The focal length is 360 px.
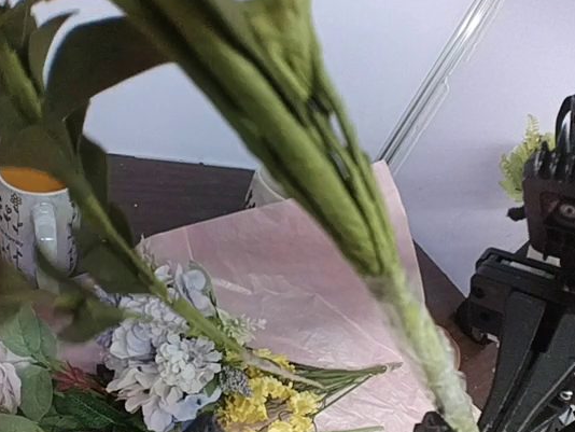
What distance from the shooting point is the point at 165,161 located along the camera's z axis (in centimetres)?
61.2

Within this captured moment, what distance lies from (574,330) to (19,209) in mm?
373

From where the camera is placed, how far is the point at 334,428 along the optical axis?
0.323 metres

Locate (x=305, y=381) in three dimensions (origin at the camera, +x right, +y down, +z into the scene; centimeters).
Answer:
(1.6, 16.3, 33.1)

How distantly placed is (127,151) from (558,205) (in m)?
0.635

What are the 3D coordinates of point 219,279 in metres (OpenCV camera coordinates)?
(-0.081, 0.074, 0.417)

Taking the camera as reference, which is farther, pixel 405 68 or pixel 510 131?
pixel 405 68

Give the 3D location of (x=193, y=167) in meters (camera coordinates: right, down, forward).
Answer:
(-0.170, -0.088, 0.637)

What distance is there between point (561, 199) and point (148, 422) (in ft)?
0.870

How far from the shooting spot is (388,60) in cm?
74.6

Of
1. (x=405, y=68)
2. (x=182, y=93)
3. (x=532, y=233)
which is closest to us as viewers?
(x=532, y=233)

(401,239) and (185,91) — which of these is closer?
(401,239)

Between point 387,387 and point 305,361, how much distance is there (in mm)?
113

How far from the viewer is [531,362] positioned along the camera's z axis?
0.117 metres

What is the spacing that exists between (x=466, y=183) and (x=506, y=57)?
323 mm

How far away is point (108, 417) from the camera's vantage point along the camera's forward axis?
0.219 metres

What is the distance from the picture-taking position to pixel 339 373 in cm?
37.6

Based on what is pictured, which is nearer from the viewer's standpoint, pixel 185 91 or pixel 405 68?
pixel 185 91

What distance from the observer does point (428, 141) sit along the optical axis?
0.856 metres

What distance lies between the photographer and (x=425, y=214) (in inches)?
33.59

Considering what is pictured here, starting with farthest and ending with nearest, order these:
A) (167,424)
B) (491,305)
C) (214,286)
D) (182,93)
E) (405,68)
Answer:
(405,68)
(182,93)
(214,286)
(167,424)
(491,305)

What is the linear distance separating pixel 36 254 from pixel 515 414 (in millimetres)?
335

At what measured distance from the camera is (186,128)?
2.069 feet
